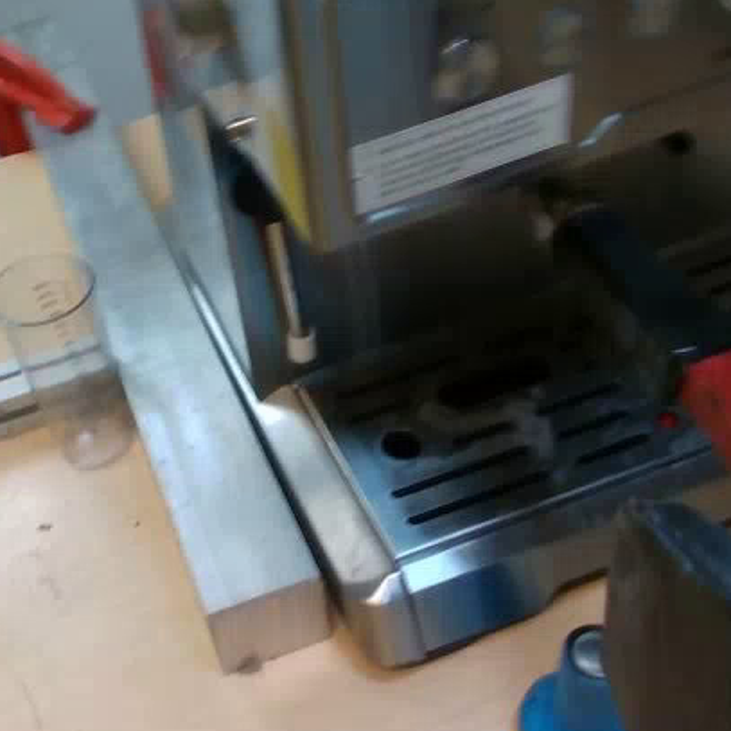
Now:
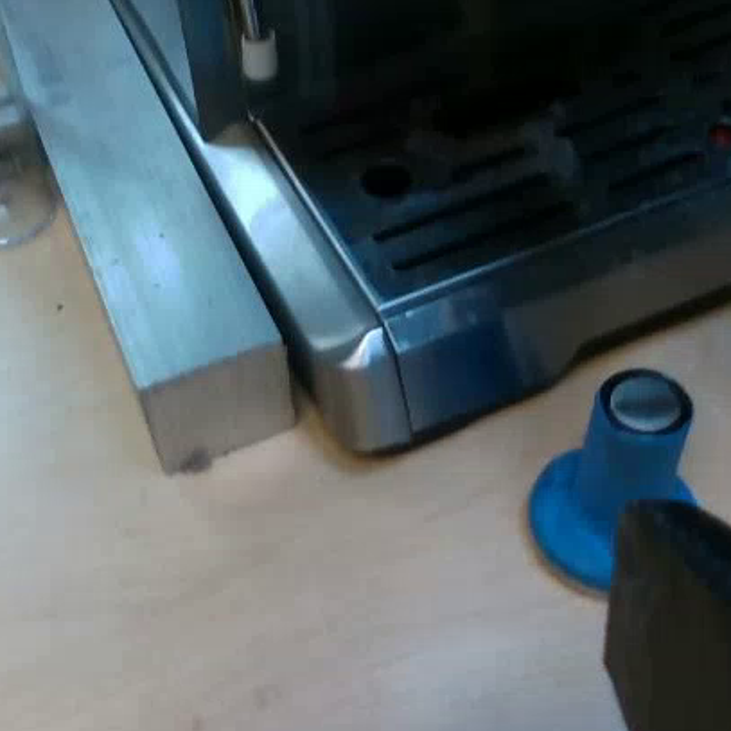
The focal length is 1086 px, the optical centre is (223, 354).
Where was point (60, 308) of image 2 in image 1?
[137, 524]
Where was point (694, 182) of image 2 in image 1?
[641, 459]
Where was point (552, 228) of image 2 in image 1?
[531, 494]
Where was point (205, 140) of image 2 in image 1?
[258, 400]
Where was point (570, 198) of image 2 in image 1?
[545, 468]
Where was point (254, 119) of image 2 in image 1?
[297, 387]
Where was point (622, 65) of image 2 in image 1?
[588, 354]
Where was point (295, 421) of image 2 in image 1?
[330, 633]
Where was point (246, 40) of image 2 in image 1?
[292, 336]
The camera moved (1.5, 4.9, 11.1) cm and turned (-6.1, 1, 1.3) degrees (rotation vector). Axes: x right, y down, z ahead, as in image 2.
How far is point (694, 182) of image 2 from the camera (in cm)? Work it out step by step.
In image 1: (641, 459)
Lens distortion: small
With the camera's turn undone = (641, 459) rotated by (6.1, -1, -1.3) degrees = (619, 334)
Parallax in y = 334 − 182 = 152 px
Pixels from centre = 334 − 354 = -20 px
Depth = (focal length × move down − pixels from centre × move ahead) ÷ parallax = (1086 × 4.9 − (-20) × 11.1) ÷ 152 = (5321.4 − (-222)) ÷ 152 = 5543.4 ÷ 152 = 36.5 cm
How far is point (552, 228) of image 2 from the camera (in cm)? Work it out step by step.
In image 1: (531, 494)
Lens distortion: small
With the camera's turn undone = (531, 494) rotated by (6.1, -1, -1.3) degrees = (510, 371)
Parallax in y = 371 − 228 = 143 px
Pixels from centre = 371 − 354 = 17 px
Depth = (focal length × move down − pixels from centre × move ahead) ÷ parallax = (1086 × 4.9 − 17 × 11.1) ÷ 143 = (5321.4 − 188.7) ÷ 143 = 5132.7 ÷ 143 = 35.9 cm
